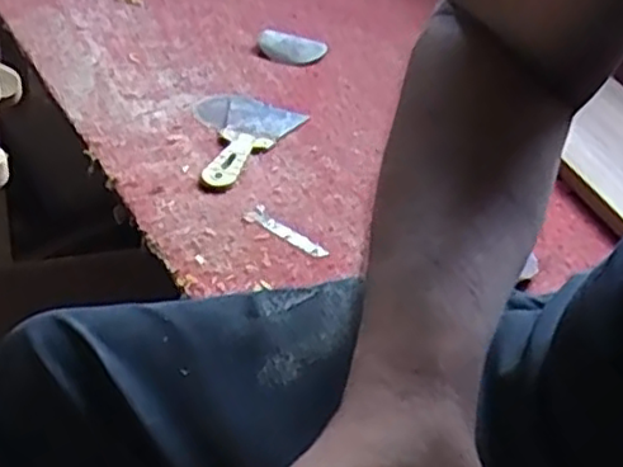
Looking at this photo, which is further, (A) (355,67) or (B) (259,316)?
(A) (355,67)

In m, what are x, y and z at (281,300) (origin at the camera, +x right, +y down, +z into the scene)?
(-0.019, 0.042, 0.507)

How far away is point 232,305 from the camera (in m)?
0.516

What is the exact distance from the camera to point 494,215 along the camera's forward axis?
34.4cm

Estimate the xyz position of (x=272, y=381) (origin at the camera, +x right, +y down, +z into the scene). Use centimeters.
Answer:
(-2.3, 8.5, 46.0)

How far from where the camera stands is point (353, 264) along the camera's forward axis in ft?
2.514

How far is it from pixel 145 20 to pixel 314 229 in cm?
57.8

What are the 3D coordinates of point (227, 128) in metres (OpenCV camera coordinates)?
(-0.098, -0.122, 0.934)

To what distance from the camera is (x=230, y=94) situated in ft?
3.344

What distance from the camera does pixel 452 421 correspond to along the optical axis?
0.877 feet

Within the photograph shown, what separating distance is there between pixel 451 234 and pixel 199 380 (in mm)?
205

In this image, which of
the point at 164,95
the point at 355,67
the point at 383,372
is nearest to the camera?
the point at 383,372

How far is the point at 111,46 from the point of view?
111.8cm

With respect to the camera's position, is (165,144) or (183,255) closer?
(183,255)

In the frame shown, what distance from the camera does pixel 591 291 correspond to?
37.9 cm

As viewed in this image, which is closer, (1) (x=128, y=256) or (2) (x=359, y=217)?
(2) (x=359, y=217)

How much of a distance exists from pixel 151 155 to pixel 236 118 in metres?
0.131

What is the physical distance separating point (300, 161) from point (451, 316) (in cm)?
62.4

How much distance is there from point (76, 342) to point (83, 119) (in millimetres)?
493

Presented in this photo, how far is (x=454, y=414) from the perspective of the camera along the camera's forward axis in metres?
0.271

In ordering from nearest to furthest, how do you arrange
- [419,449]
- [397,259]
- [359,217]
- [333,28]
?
[419,449], [397,259], [359,217], [333,28]

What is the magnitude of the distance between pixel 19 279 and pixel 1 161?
36.7 cm

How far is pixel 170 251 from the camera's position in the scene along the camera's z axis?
746 millimetres
